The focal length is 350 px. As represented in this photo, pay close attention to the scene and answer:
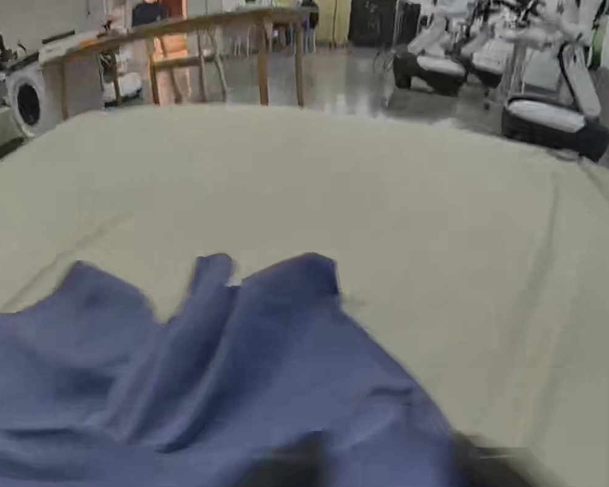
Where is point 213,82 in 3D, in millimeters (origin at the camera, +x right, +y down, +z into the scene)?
(-894, -1474, 3005)

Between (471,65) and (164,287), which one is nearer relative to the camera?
(164,287)

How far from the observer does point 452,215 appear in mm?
390

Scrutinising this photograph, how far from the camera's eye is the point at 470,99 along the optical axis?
3147 mm

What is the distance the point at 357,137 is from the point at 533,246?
388 millimetres

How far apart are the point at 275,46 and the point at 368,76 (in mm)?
2990

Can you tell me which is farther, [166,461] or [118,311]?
[118,311]

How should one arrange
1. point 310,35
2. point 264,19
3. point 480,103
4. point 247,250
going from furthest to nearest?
point 310,35
point 480,103
point 264,19
point 247,250

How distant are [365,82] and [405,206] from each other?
381.2 cm

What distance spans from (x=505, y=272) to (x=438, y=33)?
3.447m

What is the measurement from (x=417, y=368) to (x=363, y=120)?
62.0 cm

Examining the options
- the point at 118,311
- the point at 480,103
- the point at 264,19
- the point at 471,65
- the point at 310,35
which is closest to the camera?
the point at 118,311

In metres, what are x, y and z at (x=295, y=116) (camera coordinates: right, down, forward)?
(-0.030, -0.284, 0.760)

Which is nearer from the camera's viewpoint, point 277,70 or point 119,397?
point 119,397

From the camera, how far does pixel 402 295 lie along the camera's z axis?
0.283 m

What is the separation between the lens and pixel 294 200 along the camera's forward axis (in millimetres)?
429

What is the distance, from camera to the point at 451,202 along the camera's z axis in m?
0.420

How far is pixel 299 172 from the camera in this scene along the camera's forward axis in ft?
1.638

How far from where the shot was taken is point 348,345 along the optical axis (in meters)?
0.232

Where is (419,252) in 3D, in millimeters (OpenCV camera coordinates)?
(113, 8, 332)

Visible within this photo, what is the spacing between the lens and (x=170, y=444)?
5.43 inches

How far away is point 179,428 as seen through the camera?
0.144 meters

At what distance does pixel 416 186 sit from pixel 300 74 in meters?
2.000
